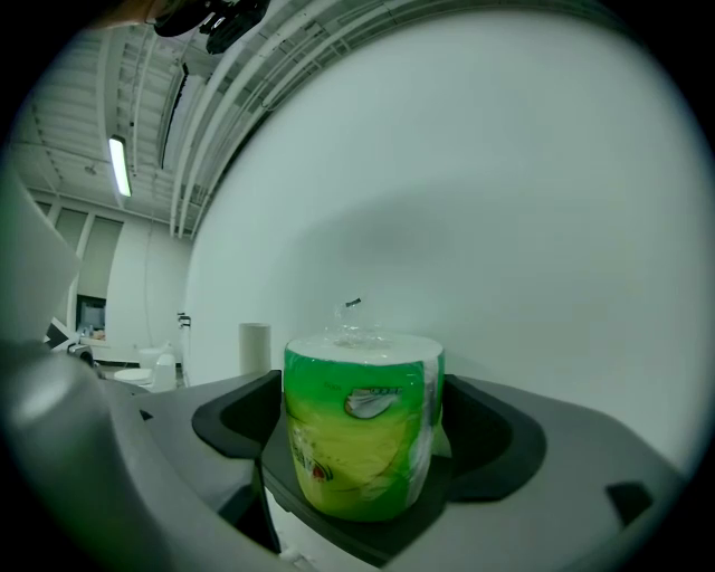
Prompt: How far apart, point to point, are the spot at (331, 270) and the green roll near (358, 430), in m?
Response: 0.150

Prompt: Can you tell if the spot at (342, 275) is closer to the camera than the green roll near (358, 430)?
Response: No.

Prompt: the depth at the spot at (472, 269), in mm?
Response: 108

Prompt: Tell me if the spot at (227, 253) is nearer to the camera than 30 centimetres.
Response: No.

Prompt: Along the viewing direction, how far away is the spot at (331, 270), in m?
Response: 0.184

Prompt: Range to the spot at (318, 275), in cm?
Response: 19.5

